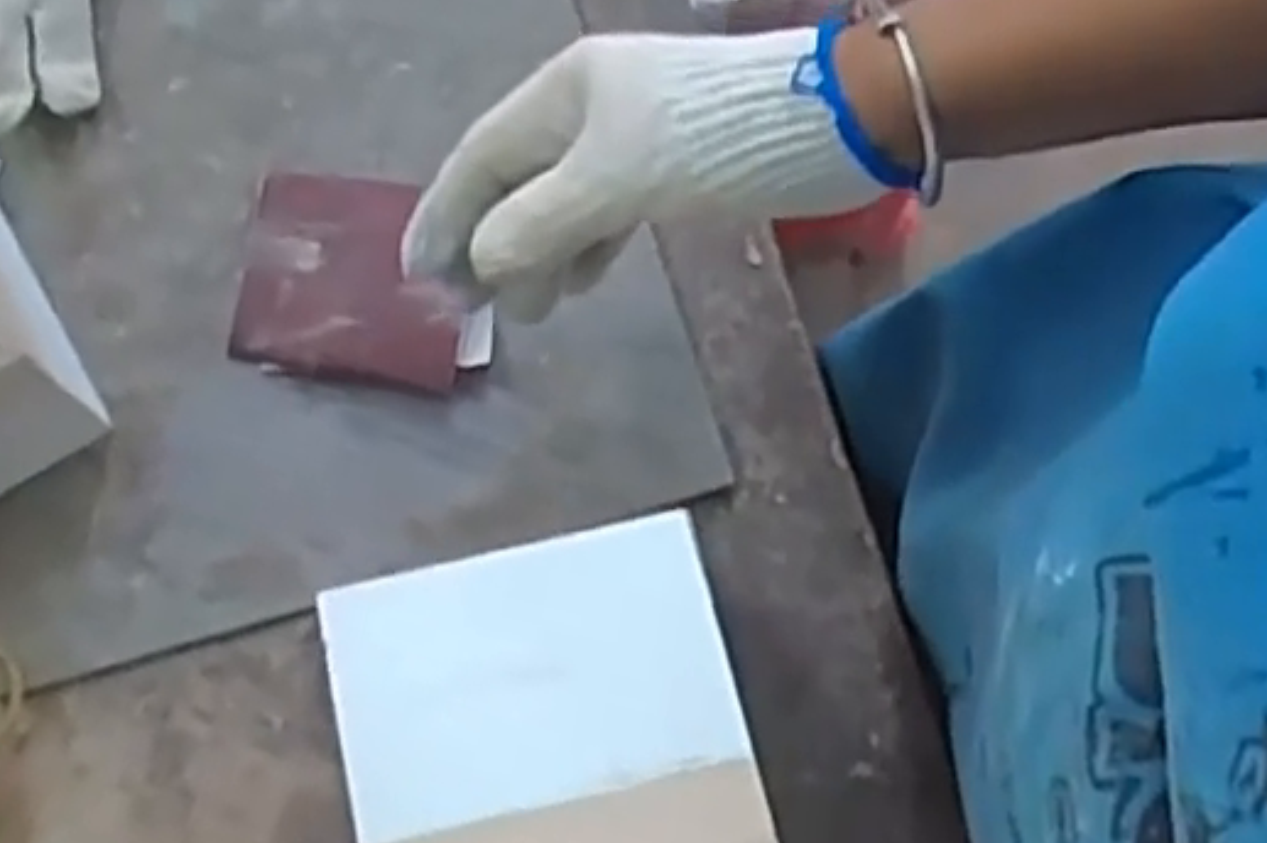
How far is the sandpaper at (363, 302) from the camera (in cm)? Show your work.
Edges: (231, 321), (492, 321)
Physical span: about 10.7 cm
Span in the image = 492 - 231 = 261 px
Focal length: about 1440 px
Distance = focal length * physical span / span in the image = 1440 * 10.7 / 261 = 59.0 cm
